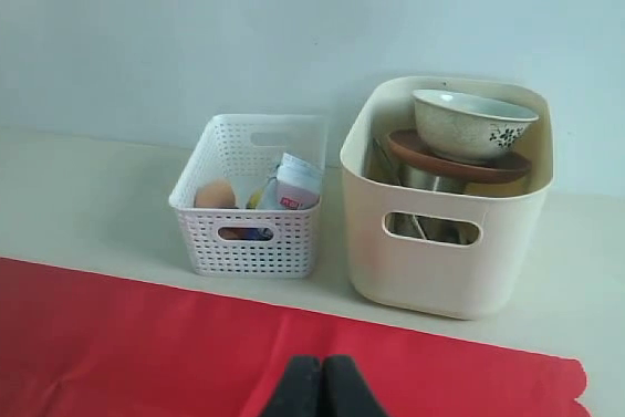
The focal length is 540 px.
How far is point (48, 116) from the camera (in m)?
0.852
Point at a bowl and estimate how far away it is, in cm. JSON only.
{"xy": [466, 127], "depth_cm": 51.4}
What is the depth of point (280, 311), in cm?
51.6
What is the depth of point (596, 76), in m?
0.590
